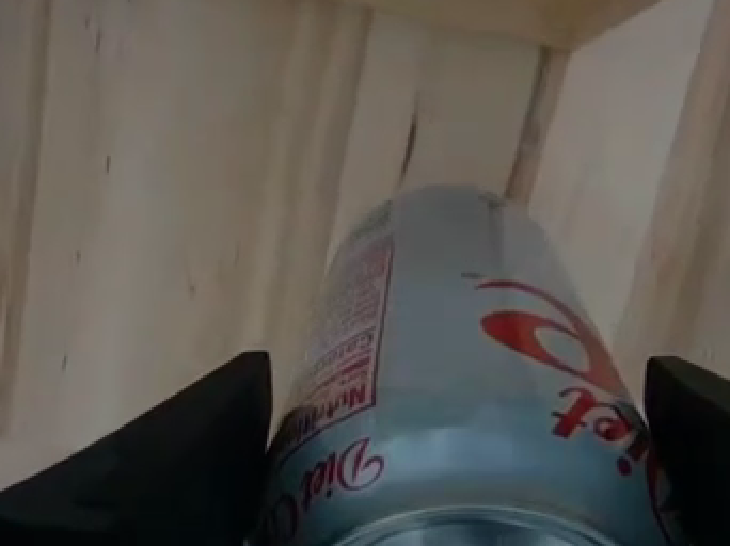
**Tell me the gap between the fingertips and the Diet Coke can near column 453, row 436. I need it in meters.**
I'd put it at 0.022 m.

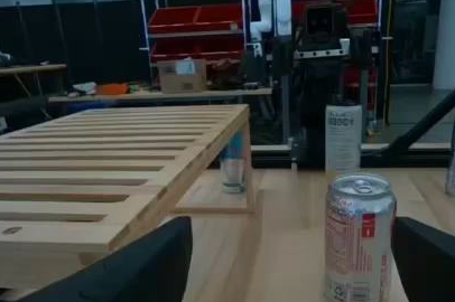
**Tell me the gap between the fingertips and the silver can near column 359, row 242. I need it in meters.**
I'd put it at 0.229 m.

